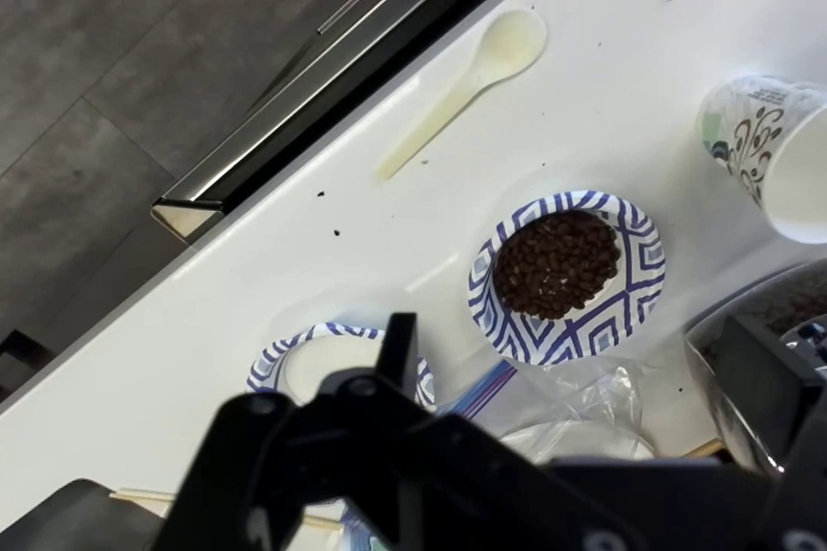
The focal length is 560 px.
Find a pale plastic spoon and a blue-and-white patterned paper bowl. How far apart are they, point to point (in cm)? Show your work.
Pale plastic spoon: pixel (512, 44), depth ≈ 35.9 cm
Blue-and-white patterned paper bowl: pixel (529, 339), depth ≈ 45.5 cm
Offset in the image plane ≈ 20.0 cm
Depth offset = 45.5 - 35.9 = 9.6 cm
Total distance = √(offset in the image plane² + depth offset²) = √(20.0² + 9.6²) = 22.2 cm
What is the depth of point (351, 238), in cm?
42.2
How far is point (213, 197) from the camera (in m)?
0.449
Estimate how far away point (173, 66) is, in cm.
113.1
